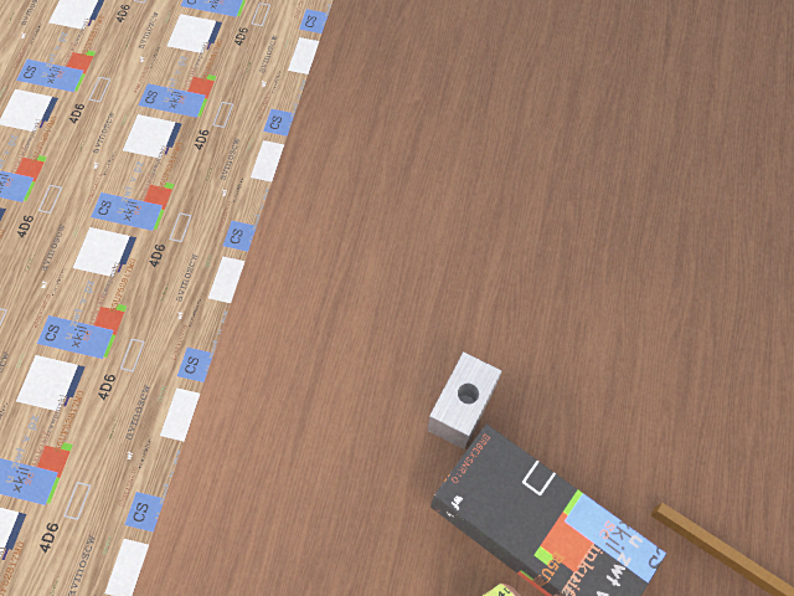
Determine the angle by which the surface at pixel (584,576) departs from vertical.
around 90 degrees
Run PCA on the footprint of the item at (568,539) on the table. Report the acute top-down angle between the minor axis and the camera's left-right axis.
around 54 degrees
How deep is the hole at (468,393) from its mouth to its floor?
around 4 centimeters
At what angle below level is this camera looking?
around 67 degrees
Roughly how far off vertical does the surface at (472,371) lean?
around 90 degrees
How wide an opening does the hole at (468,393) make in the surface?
around 2 centimeters
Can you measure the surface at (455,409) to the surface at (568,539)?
around 14 centimeters
